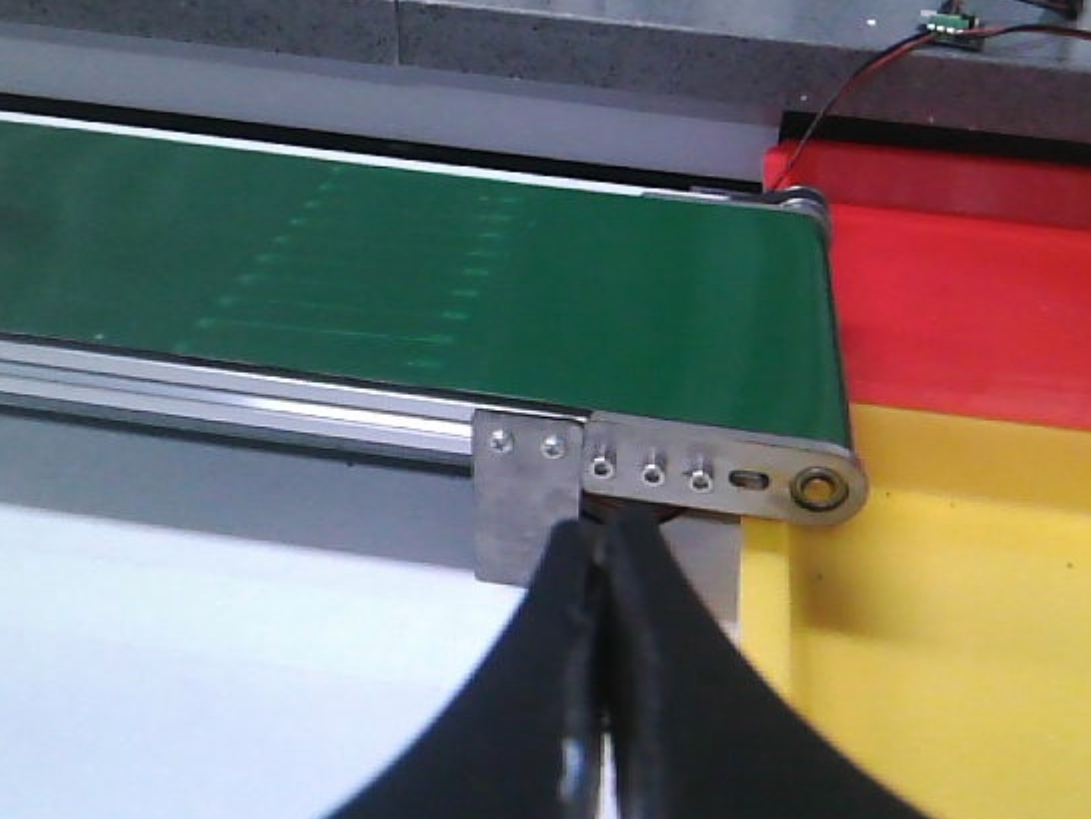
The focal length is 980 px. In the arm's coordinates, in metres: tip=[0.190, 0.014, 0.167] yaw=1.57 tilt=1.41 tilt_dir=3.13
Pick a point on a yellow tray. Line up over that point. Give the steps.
Yellow tray: at (1011, 637)
Going straight down, the gripper lands: below the picture
Gap right in the picture ≈ 0.132 m
Gap up in the picture ≈ 0.137 m
Picture right, in the arm's axes = (cos(yaw), sin(yaw)) = (cos(1.57), sin(1.57)) = (0.001, 1.000)
Picture up, in the arm's axes = (-sin(yaw), cos(yaw)) = (-1.000, 0.001)
Move = gap right · picture right + gap up · picture up = 0.132 · (0.001, 1.000) + 0.137 · (-1.000, 0.001) = (-0.137, 0.132) m
New position = tip + move = (0.190, 0.014) + (-0.137, 0.132) = (0.053, 0.146) m
Distance to move = √((-0.137)² + 0.132²) = 0.190 m
Lined up to begin with (within 0.02 m)? 0.190 ≥ 0.02, so no
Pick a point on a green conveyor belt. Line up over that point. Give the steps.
Green conveyor belt: at (317, 267)
Going straight down, the gripper lands: below the picture
Gap right in the picture ≈ -0.099 m
Gap up in the picture ≈ 0.227 m
Picture right, in the arm's axes = (cos(yaw), sin(yaw)) = (cos(1.57), sin(1.57)) = (0.001, 1.000)
Picture up, in the arm's axes = (-sin(yaw), cos(yaw)) = (-1.000, 0.001)
Move = gap right · picture right + gap up · picture up = -0.099 · (0.001, 1.000) + 0.227 · (-1.000, 0.001) = (-0.227, -0.099) m
New position = tip + move = (0.190, 0.014) + (-0.227, -0.099) = (-0.037, -0.085) m
Distance to move = √((-0.227)² + (-0.099)²) = 0.248 m
Lined up to begin with (within 0.02 m)? 0.248 ≥ 0.02, so no
